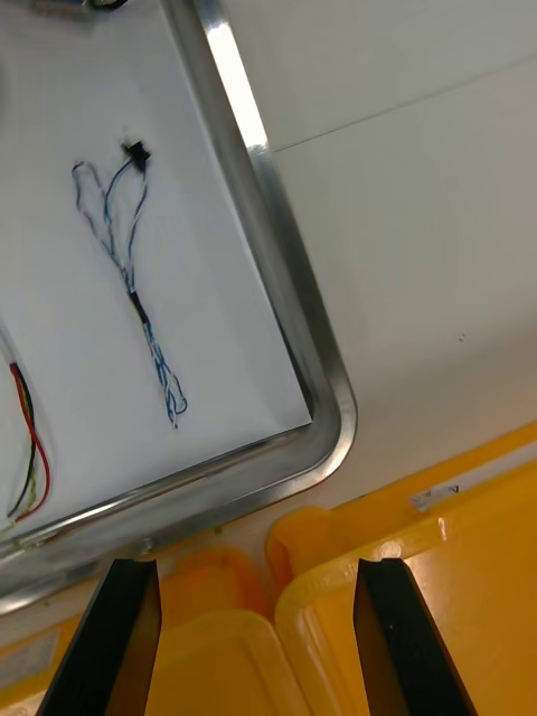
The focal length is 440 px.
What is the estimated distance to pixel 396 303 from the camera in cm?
26.4

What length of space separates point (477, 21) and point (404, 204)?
10.7cm

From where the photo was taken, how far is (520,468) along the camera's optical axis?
0.225 metres

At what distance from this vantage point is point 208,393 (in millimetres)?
252

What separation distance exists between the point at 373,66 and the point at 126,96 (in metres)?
0.134

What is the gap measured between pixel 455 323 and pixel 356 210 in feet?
0.307

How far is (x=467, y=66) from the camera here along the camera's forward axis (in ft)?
0.816

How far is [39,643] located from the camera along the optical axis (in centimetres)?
23.9

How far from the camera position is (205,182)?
0.767 feet

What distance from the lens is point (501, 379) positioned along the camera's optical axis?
28.3 centimetres

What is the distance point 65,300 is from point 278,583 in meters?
0.202

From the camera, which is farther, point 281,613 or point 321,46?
point 321,46

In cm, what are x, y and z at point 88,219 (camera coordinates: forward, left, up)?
(22.9, 8.9, 7.2)

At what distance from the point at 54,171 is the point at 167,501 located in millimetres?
185

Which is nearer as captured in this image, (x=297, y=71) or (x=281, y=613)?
(x=281, y=613)

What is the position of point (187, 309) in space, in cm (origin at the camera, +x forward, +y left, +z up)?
(24.3, 3.9, 2.7)

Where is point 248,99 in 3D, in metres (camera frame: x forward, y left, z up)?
(0.207, 0.005, 0.122)

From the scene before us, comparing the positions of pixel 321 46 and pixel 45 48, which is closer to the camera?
pixel 45 48

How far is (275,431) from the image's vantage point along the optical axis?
26.0 cm

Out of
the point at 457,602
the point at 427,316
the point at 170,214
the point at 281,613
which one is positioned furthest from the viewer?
the point at 457,602

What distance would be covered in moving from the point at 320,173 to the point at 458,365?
0.144 metres

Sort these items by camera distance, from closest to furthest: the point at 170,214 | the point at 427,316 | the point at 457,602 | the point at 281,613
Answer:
the point at 281,613 → the point at 170,214 → the point at 427,316 → the point at 457,602

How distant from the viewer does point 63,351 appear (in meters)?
0.238
